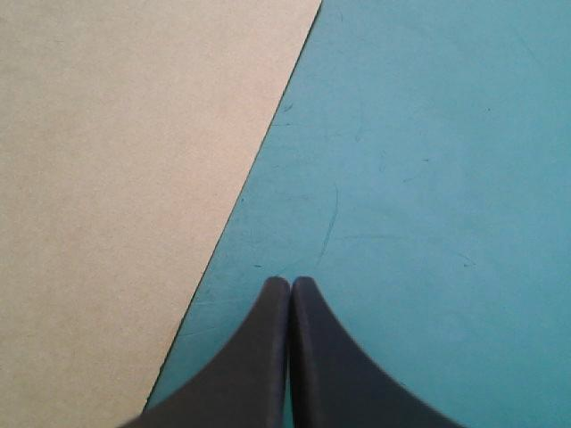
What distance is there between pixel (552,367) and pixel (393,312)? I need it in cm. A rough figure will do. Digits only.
9

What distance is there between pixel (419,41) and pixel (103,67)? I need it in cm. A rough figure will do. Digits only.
20

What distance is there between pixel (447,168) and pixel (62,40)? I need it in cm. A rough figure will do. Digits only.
24

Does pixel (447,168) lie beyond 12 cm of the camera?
Yep

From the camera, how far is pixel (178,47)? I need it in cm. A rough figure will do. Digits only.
27

